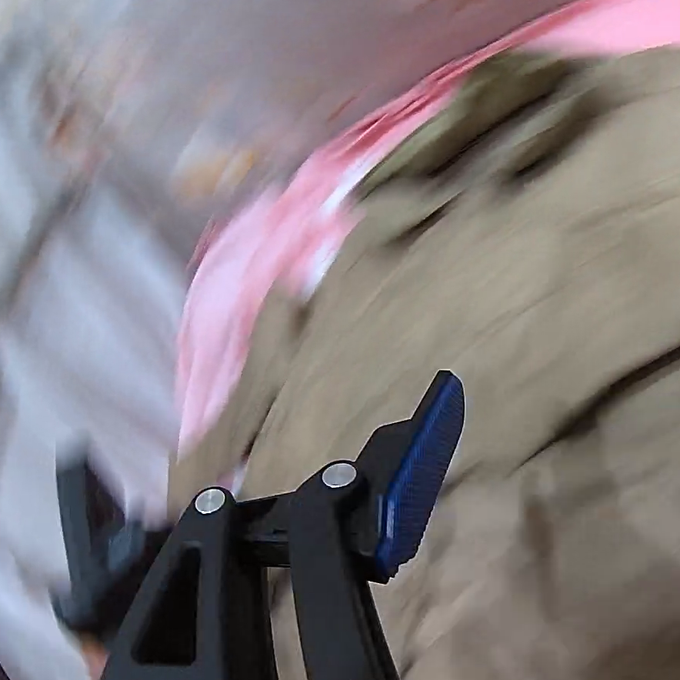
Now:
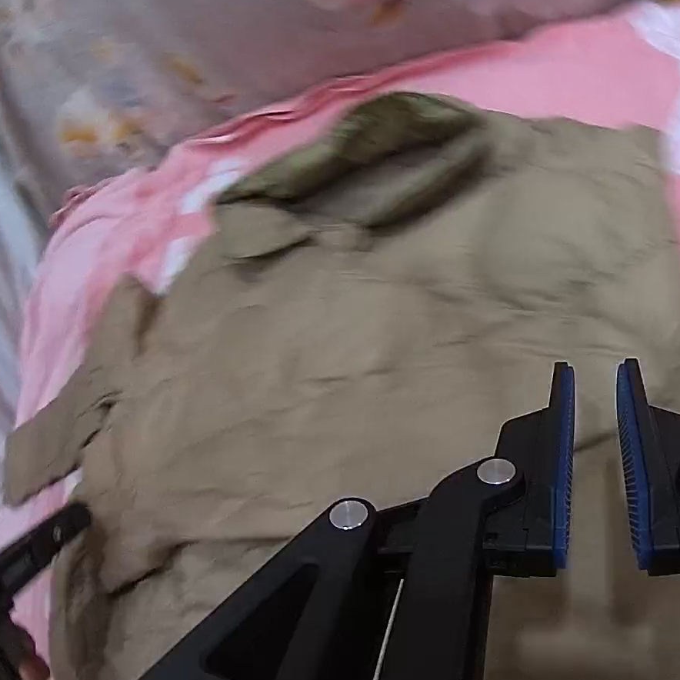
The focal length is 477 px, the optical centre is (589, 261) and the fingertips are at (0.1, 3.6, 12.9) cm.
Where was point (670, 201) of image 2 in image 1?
out of view
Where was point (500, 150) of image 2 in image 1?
[609, 88]
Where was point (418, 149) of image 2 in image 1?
[533, 104]
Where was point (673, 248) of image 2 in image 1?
out of view
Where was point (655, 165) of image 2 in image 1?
out of view
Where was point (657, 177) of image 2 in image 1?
out of view
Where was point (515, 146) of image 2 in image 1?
[624, 81]
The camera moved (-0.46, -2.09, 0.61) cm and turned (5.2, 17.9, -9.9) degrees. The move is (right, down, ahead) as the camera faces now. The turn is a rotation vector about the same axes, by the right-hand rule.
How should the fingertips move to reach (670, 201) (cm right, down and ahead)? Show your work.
Match in image 1: out of view, so can't triangulate
Depth ≈ 22.9 cm
Right of the camera ≈ 4.0 cm
Down from the camera ≈ -3.0 cm
Offset = (right, down, depth) − fingertips = (4.0, -3.0, 22.9) − (0.1, 3.6, 12.9) = (3.9, -6.6, 10.0) cm
If I closed now, would that point be between the fingertips? no
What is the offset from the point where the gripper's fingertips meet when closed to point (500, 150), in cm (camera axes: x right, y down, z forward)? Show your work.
Match in image 1: (609, 88)
Lens distortion: too large to triangulate
Depth ≈ 30.4 cm
Right of the camera ≈ -5.8 cm
Down from the camera ≈ -7.3 cm
Offset = (right, down, depth) − fingertips = (-5.8, -7.3, 30.4) − (0.1, 3.6, 12.9) = (-5.9, -10.9, 17.5) cm
If I closed now, would that point be between the fingertips? no
